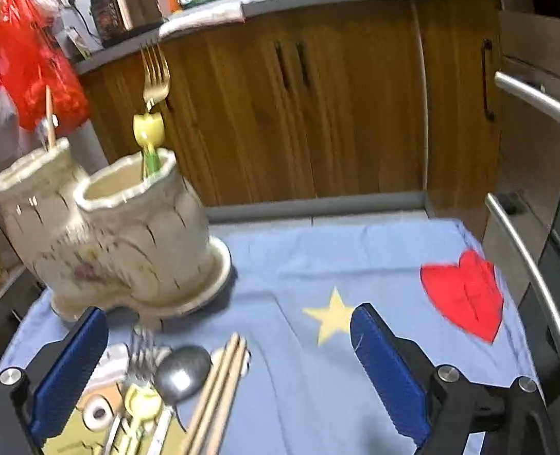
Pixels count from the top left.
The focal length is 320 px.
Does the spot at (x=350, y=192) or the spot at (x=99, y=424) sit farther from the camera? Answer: the spot at (x=350, y=192)
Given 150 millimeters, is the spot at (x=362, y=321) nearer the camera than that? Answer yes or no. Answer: yes
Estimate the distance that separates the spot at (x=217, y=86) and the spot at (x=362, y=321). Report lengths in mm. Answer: 965 millimeters
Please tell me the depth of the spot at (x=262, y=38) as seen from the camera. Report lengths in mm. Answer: 813 millimeters
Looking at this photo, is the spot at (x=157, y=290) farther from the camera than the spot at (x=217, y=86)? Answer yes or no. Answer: no
